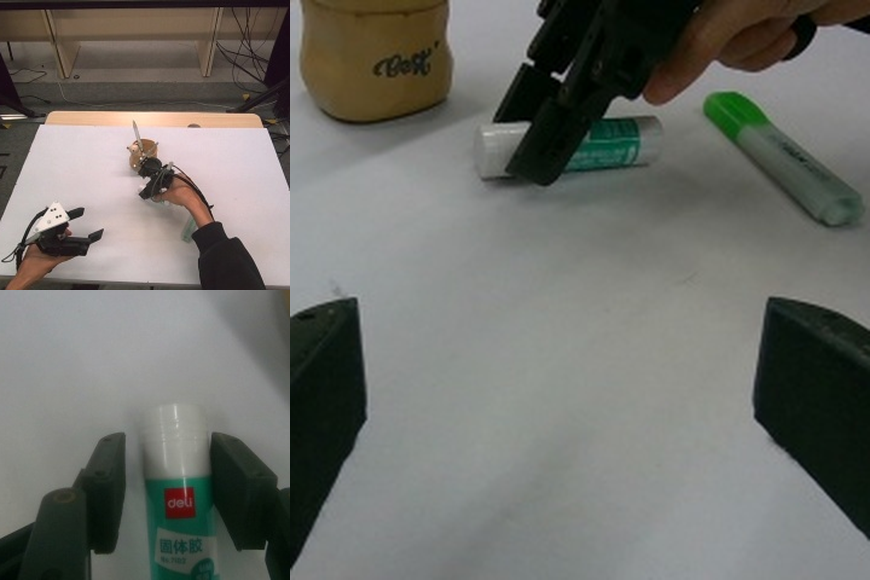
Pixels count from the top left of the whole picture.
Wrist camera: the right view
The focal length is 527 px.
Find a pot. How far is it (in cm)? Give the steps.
Position in the image: (376, 61)
Opposite edges: (300, 61), (450, 61)
Apparent size = 450 - 300 = 150 px
Real size ≈ 7.9 cm
Depth = focal length · real size / apparent size = 527 · 7.9 / 150 = 27.8 cm
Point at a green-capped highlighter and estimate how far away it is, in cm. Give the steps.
Position in the image: (786, 156)
Opposite edges: (768, 175), (795, 143)
Apparent size = √((795 - 768)² + (175 - 143)²) = 42 px
Real size ≈ 2.3 cm
Depth = focal length · real size / apparent size = 527 · 2.3 / 42 = 28.9 cm
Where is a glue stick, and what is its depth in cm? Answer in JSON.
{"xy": [612, 143], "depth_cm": 26.7}
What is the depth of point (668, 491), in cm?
16.5
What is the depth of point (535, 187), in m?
0.27
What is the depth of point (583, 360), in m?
0.20
